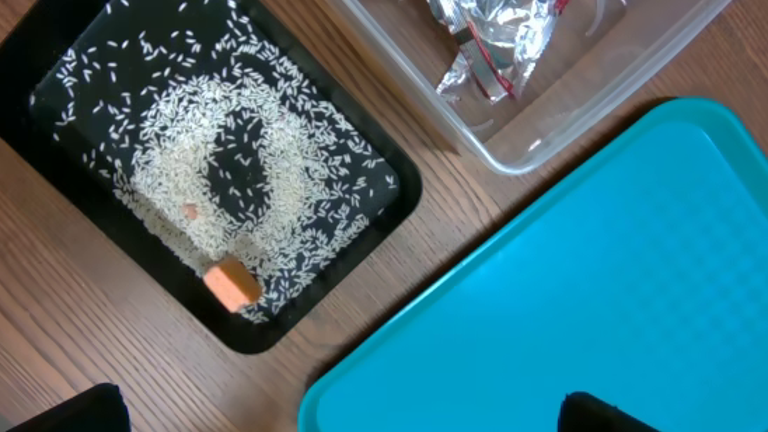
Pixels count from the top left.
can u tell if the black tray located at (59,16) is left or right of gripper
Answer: left
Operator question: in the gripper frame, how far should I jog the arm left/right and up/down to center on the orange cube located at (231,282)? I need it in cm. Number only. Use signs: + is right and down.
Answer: (-7.9, 9.1)
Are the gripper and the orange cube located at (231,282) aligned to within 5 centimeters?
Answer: nope
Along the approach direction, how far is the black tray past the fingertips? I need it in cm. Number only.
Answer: 27.2
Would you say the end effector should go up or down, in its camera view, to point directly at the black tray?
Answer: up
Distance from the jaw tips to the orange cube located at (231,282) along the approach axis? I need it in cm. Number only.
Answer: 20.7
